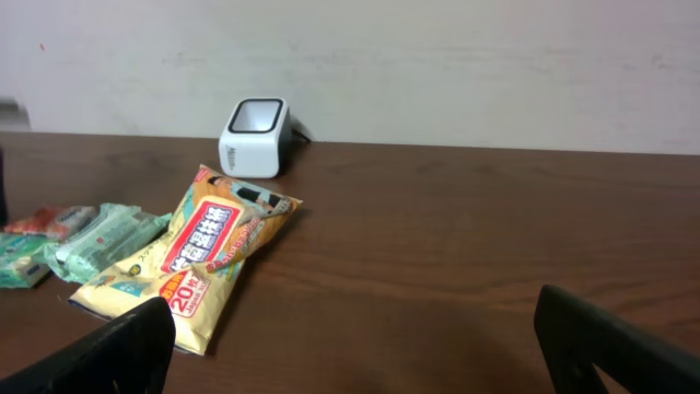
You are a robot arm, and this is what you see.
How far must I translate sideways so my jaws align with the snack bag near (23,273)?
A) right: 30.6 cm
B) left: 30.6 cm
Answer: B
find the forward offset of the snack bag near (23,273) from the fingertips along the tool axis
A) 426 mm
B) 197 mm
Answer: B
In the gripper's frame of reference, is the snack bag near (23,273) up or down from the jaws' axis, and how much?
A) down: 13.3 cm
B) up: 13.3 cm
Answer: A
